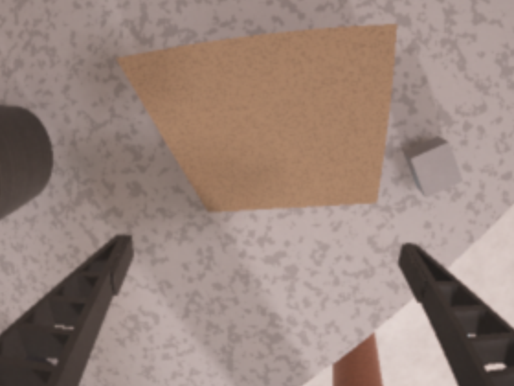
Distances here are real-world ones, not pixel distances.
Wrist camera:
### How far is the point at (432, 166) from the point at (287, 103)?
13.0 centimetres.

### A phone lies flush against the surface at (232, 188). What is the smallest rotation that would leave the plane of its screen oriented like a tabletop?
46 degrees.

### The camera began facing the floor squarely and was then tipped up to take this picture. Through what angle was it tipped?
17 degrees.

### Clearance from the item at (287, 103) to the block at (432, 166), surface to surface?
2.3 centimetres.

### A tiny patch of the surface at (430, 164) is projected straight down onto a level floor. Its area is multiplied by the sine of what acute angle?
89 degrees.

